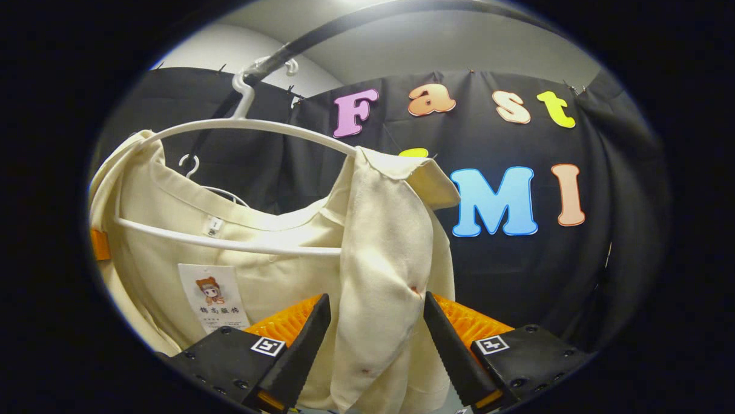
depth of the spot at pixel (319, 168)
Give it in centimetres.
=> 91.6 centimetres
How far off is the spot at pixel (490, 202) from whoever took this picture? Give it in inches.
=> 24.2 inches
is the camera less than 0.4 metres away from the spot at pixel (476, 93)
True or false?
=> false
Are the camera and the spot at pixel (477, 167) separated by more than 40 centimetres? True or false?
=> true
